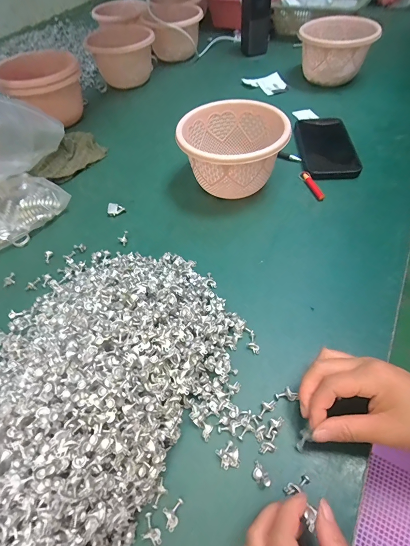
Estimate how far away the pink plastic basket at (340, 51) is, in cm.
61.9
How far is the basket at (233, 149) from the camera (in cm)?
43.6
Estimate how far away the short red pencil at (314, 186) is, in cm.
44.4
